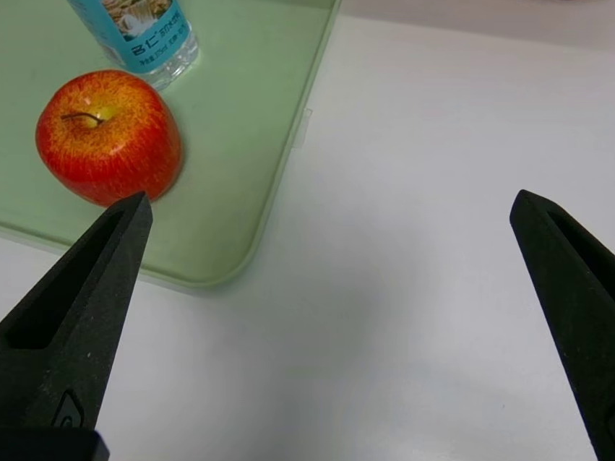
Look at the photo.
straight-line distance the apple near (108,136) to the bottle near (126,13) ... 0.081 m
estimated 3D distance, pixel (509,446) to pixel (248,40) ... 0.308 m
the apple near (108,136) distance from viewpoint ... 0.247 m
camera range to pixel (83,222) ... 0.308 m
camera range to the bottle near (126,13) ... 0.271 m
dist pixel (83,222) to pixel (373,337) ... 0.203 m
